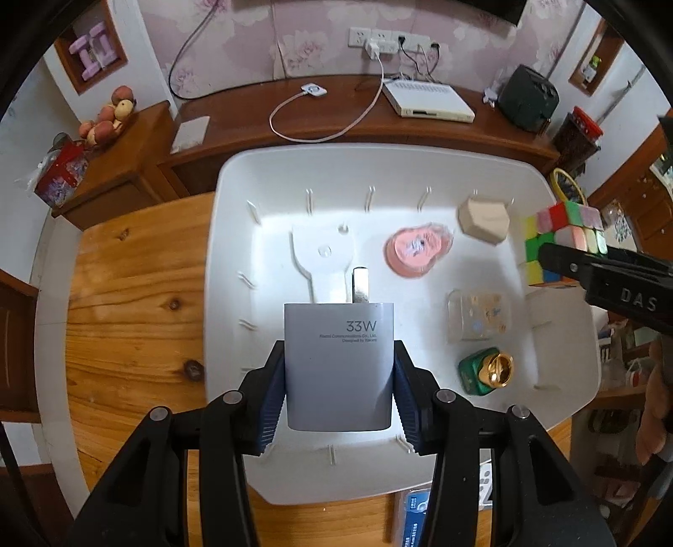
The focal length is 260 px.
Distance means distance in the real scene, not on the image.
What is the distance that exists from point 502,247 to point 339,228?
19.1 cm

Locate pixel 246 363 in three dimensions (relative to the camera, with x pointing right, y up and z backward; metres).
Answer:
(-0.069, -0.063, -0.182)

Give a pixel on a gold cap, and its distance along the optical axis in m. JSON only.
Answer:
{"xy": [488, 373], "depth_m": 0.171}

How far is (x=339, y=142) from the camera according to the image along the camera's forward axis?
73.5 centimetres

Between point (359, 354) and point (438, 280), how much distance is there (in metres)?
0.171

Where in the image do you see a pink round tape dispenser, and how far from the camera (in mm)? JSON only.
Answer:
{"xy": [417, 253], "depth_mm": 226}

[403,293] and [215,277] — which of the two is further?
[403,293]

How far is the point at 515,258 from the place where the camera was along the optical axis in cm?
24.8

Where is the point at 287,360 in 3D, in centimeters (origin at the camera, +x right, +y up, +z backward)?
(-1.9, -3.0, -9.5)

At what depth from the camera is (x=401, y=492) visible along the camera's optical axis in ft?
0.505

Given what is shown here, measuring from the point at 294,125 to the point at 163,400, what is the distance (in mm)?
779

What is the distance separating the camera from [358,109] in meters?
0.726

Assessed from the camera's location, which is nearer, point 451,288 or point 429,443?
point 429,443

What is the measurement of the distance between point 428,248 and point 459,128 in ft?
2.661

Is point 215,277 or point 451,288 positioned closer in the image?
point 215,277

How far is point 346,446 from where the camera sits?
0.602 feet

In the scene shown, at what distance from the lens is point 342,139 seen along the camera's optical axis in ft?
2.385

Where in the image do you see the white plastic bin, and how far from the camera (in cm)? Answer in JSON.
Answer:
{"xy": [236, 219], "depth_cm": 19.0}

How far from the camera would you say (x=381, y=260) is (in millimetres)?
241

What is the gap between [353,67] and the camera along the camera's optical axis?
784mm

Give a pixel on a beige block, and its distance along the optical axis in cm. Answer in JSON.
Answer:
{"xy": [484, 219], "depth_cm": 23.6}
